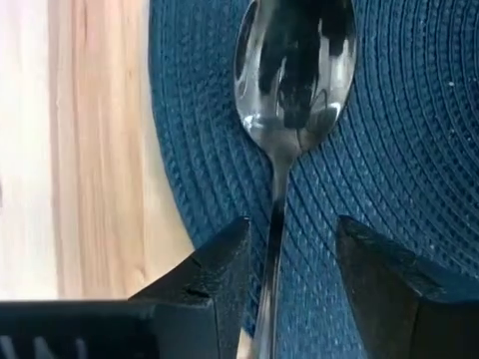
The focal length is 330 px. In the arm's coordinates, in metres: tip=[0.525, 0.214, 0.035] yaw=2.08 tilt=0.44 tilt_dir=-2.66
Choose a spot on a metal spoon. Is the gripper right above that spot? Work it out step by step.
Metal spoon: at (294, 69)
Going straight down, the gripper lands at: (300, 229)
Offset right in the image: about -0.002 m
Offset up in the image: about 0.057 m
Image right, in the arm's axes = (cos(yaw), sin(yaw)) = (cos(2.08), sin(2.08)) = (-0.487, 0.873)
Image up, in the arm's axes = (-sin(yaw), cos(yaw)) = (-0.873, -0.487)
Move = offset right * image right + offset up * image up = -0.002 * (-0.487, 0.873) + 0.057 * (-0.873, -0.487) = (-0.049, -0.030) m
New position = tip + move = (0.525, 0.214) + (-0.049, -0.030) = (0.476, 0.184) m
Length of the move = sqrt((-0.049)^2 + (-0.030)^2) = 0.057 m
Lined up (within 0.02 m)? 0.057 >= 0.02, so no
